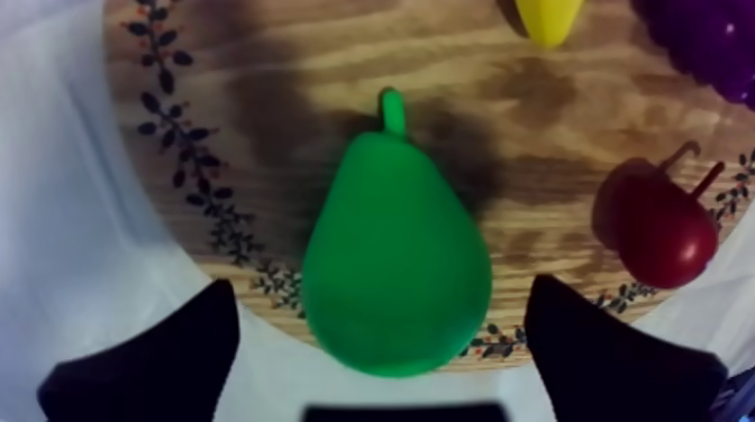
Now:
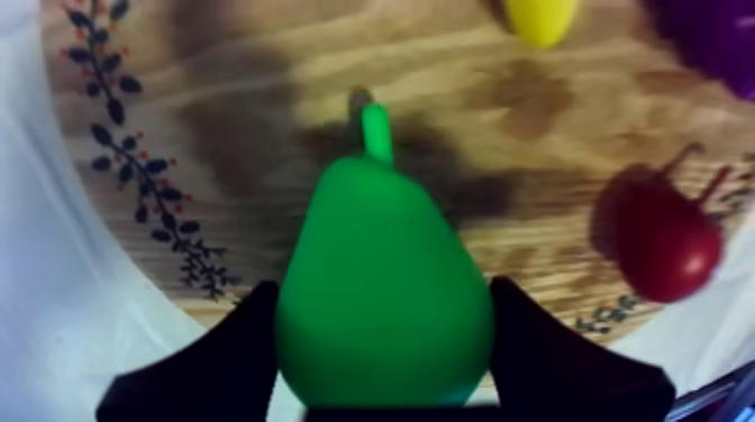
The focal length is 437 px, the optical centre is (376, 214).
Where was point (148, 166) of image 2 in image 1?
[191, 134]
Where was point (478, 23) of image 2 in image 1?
[494, 24]
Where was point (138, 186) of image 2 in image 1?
[179, 152]
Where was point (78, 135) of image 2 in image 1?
[128, 100]
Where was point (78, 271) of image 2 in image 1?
[107, 233]
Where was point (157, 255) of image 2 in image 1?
[189, 219]
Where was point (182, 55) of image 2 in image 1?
[234, 36]
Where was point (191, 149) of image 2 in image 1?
[233, 121]
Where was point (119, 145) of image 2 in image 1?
[166, 112]
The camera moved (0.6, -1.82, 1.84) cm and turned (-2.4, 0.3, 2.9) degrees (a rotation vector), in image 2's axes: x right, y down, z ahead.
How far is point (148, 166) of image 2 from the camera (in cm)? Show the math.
In image 1: (191, 134)
Lens distortion: too large to triangulate
Depth: about 14.5 cm
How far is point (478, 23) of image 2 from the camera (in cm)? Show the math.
In image 1: (494, 24)
Lens distortion: too large to triangulate
Depth: about 12.4 cm
